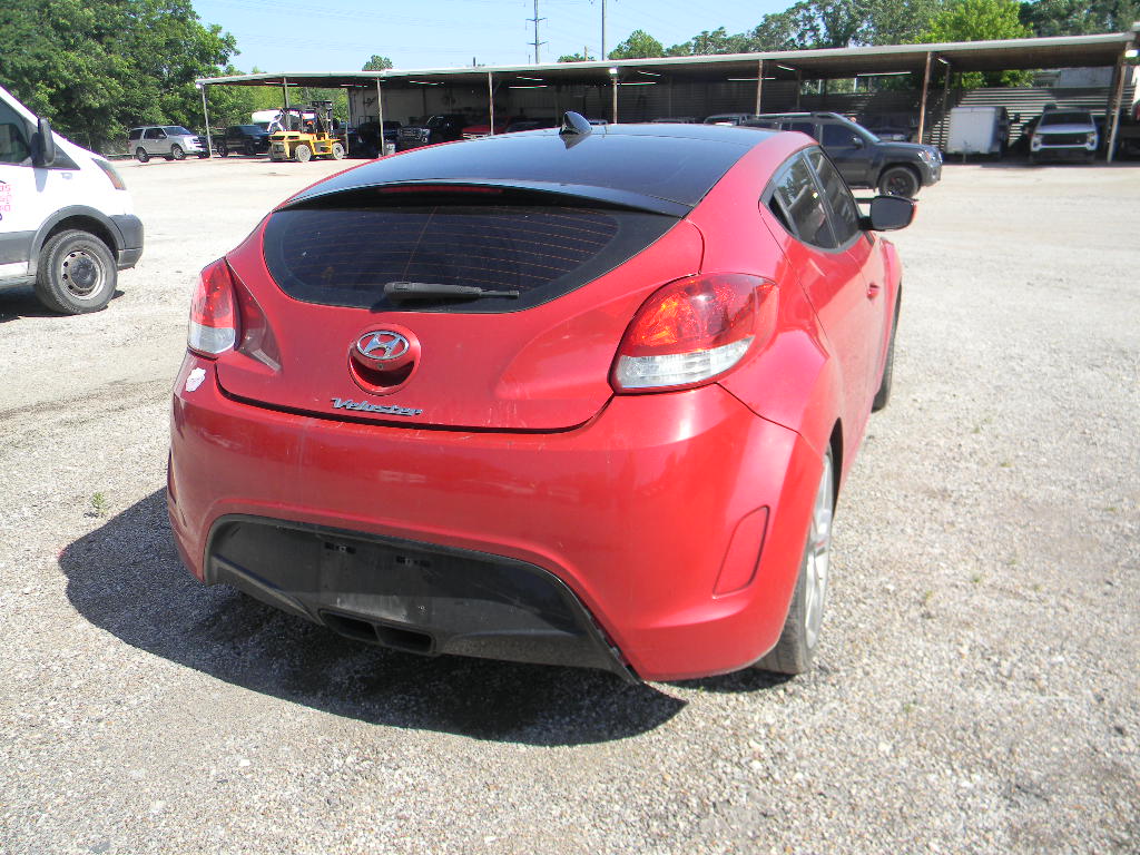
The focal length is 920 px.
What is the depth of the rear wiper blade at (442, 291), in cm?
199.7
